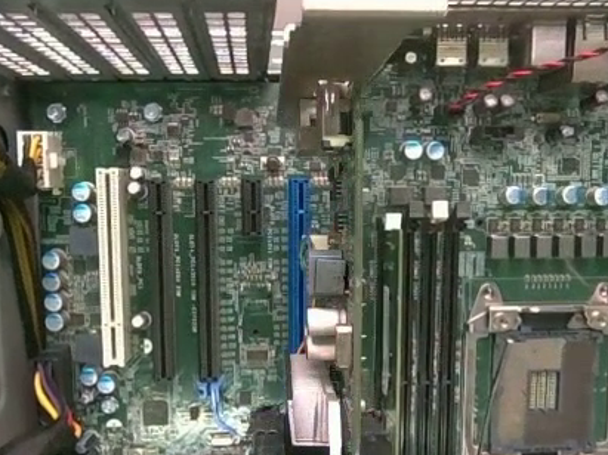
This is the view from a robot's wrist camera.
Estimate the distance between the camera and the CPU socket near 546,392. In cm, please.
Around 27.4 centimetres
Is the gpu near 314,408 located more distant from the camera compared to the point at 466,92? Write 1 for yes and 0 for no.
0
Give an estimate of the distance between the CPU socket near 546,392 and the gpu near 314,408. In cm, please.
Around 18.4 centimetres
